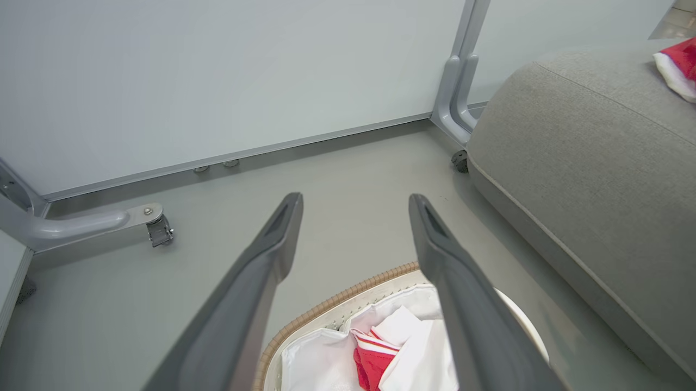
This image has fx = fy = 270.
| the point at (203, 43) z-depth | 0.442m |
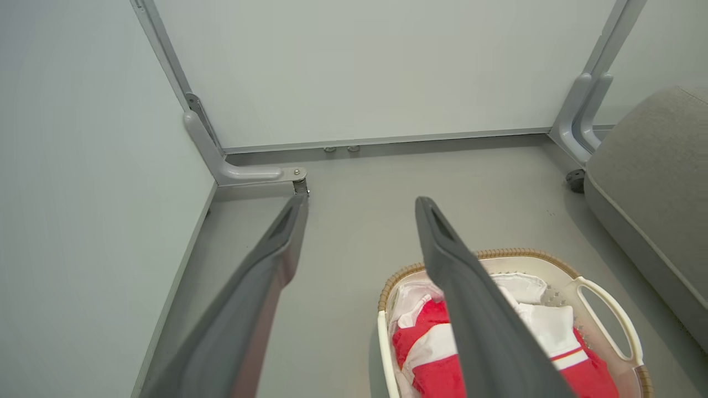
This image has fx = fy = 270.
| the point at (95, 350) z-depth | 0.295m |
